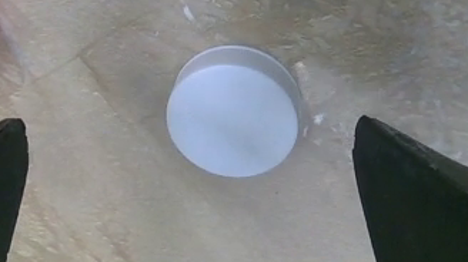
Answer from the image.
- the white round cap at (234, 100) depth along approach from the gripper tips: 1.2 cm
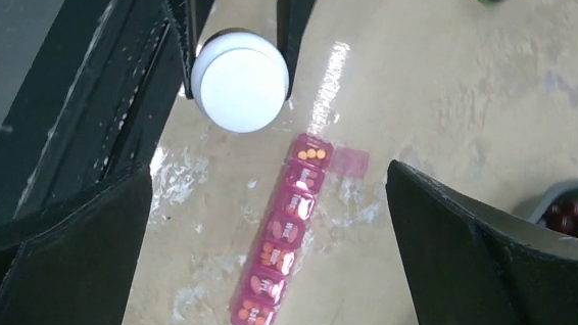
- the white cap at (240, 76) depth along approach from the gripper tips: 4.9 cm
